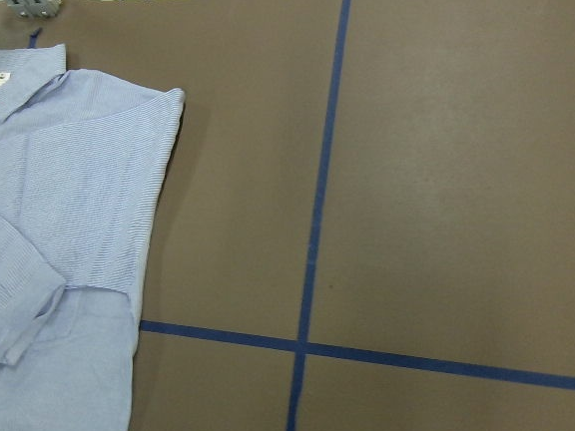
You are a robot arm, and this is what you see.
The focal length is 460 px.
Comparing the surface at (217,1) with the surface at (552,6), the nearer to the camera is the surface at (552,6).
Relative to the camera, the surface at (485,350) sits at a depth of 38.5 centimeters.
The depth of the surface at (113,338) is 43.7 centimeters.
